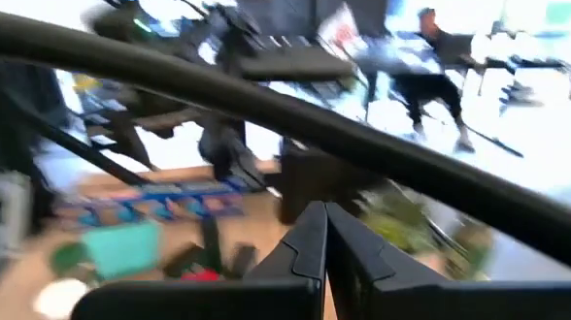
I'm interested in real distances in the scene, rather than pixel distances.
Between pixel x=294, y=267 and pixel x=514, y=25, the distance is 3.344 m.
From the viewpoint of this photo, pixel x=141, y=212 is 0.619 m away.
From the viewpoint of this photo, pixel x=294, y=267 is 0.062 m away.
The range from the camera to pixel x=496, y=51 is 2.638 m.
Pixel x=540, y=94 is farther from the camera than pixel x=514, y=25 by 0.411 m.
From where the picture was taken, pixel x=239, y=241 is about 0.578 m away.
